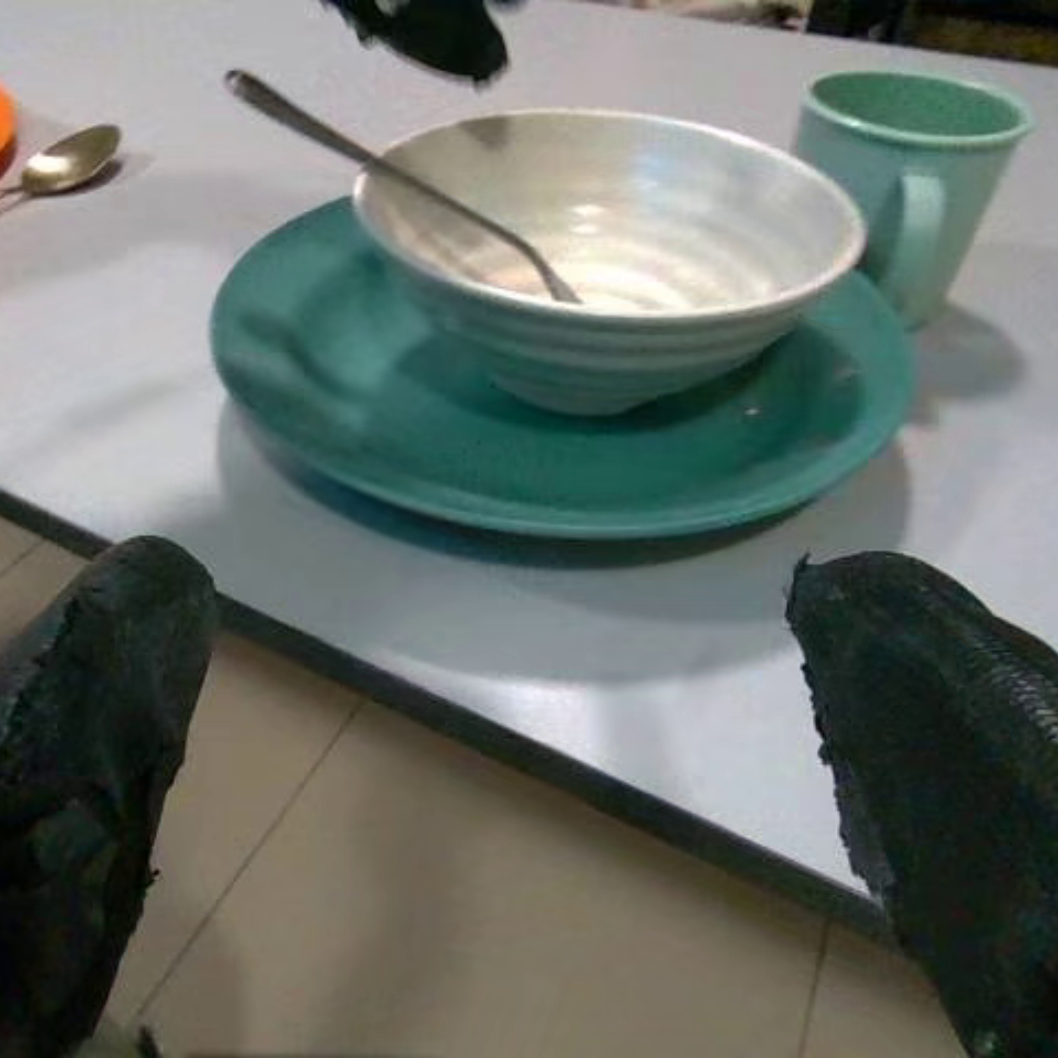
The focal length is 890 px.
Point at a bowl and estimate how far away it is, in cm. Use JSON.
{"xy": [693, 236], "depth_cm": 30.9}
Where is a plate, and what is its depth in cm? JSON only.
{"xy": [389, 406], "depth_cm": 29.2}
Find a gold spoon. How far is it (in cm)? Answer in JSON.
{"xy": [76, 159], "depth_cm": 43.4}
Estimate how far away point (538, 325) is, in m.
0.231
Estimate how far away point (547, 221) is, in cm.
31.9
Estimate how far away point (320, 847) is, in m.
0.859
